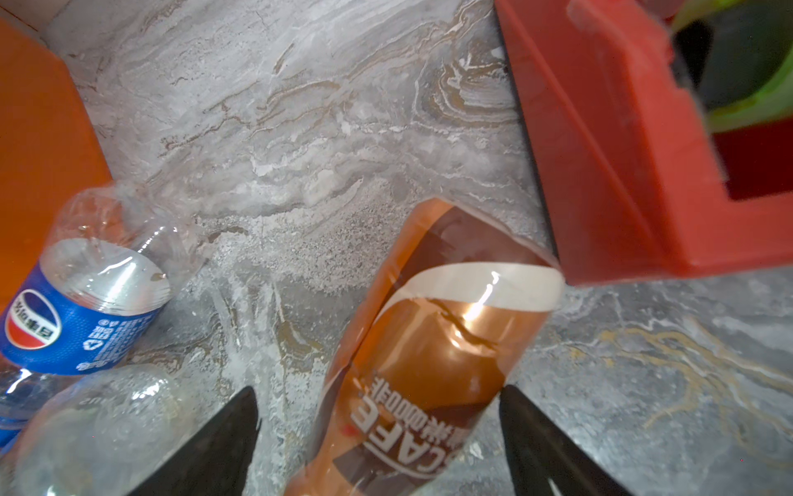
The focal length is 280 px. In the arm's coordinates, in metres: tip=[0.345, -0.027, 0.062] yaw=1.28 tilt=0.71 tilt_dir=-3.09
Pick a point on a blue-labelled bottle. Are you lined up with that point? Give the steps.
Blue-labelled bottle: pixel (122, 253)
Where the gripper would land if lowered straight down: (373, 401)
Offset right in the picture ≈ -0.130 m
Offset up in the picture ≈ 0.053 m
Picture right, in the arm's axes = (cos(yaw), sin(yaw)) = (cos(1.28), sin(1.28)) = (0.287, 0.958)
Picture up, in the arm's axes = (-sin(yaw), cos(yaw)) = (-0.958, 0.287)
Move = offset right × picture right + offset up × picture up = -0.130 × (0.287, 0.958) + 0.053 × (-0.958, 0.287) = (-0.088, -0.109) m
Target = tip + move = (0.345, -0.027) + (-0.088, -0.109) = (0.257, -0.136) m
Length of the move = √((-0.088)² + (-0.109)²) = 0.140 m
Lined up (within 0.02 m)? 0.140 ≥ 0.02, so no
